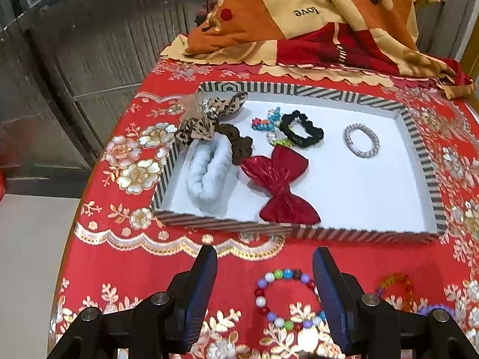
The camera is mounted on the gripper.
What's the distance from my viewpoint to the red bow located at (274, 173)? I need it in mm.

Around 275 mm

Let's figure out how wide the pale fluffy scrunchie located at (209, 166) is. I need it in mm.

Around 42 mm

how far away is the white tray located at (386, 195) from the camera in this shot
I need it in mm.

Around 289 mm

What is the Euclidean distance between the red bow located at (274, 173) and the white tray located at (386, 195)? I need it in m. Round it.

Around 0.15 m

